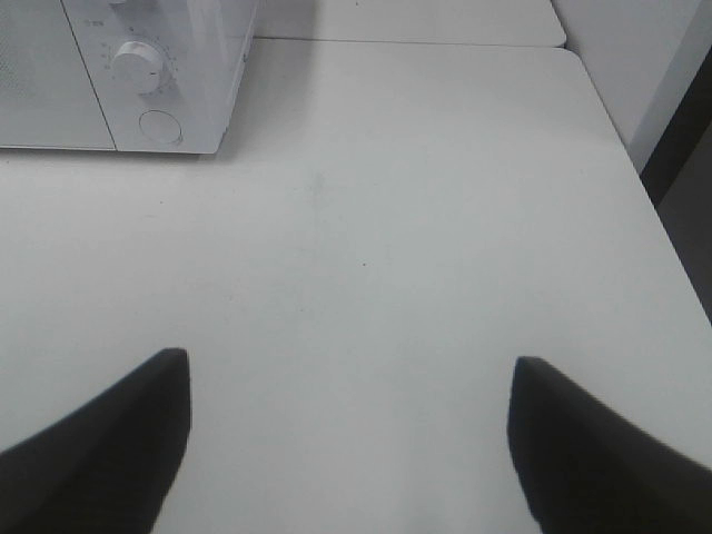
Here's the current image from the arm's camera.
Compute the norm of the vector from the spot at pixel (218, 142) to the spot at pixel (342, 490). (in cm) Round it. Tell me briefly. Best guess: 31 cm.
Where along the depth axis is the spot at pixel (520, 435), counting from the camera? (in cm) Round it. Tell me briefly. 12 cm.
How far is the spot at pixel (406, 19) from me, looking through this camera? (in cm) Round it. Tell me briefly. About 69 cm.
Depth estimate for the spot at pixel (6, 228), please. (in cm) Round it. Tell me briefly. Looks like 46 cm.
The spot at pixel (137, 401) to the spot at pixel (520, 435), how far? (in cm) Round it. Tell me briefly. Looks like 8 cm.
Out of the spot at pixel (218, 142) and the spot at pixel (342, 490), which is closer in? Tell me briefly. I'd say the spot at pixel (342, 490).
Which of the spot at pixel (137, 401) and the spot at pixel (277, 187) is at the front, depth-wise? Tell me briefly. It looks like the spot at pixel (137, 401) is nearer.
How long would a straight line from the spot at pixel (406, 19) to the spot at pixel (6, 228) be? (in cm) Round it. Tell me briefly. My estimate is 50 cm.
